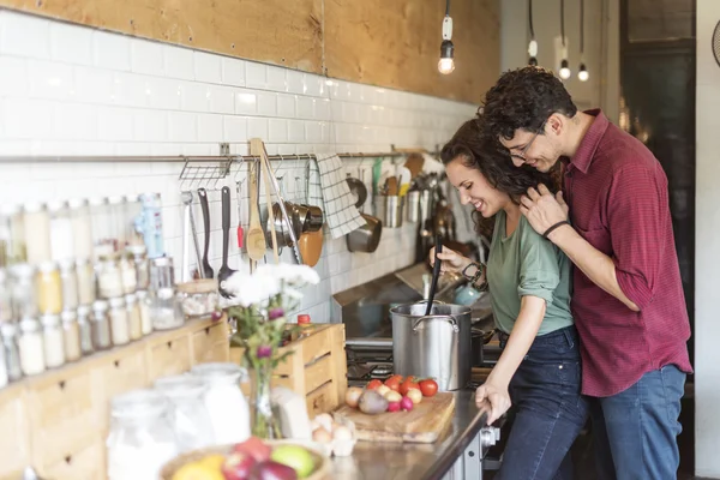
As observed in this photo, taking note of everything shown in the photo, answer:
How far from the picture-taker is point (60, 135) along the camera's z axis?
103 inches

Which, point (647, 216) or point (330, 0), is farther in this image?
point (330, 0)

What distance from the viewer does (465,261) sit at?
3.64m

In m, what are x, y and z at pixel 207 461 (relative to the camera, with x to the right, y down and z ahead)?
(-0.34, 0.49, 2.05)

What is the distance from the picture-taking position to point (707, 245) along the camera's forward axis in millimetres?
5148

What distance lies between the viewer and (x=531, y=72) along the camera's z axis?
2977 mm

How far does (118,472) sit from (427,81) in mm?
4493

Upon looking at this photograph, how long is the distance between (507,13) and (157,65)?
596 cm

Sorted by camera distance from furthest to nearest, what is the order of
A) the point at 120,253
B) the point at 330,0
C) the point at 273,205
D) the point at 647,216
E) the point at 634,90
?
1. the point at 634,90
2. the point at 330,0
3. the point at 273,205
4. the point at 647,216
5. the point at 120,253

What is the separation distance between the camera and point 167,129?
10.3 ft

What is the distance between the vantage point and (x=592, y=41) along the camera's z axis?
8.08 meters

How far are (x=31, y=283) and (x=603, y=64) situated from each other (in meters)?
6.81

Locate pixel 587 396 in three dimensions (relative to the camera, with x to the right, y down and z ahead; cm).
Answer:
(79, 54, 318)

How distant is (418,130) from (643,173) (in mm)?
3260

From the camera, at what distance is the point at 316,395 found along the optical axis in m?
2.78

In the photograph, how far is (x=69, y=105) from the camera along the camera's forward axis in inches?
104

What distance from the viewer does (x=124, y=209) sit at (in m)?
2.45

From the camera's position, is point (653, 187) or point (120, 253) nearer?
point (120, 253)

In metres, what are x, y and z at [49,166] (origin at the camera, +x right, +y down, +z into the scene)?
(-0.86, -0.20, 2.55)

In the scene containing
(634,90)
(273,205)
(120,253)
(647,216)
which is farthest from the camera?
(634,90)

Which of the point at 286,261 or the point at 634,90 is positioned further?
the point at 634,90

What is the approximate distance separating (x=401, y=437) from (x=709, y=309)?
3.10 metres

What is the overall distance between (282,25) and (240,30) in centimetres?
41
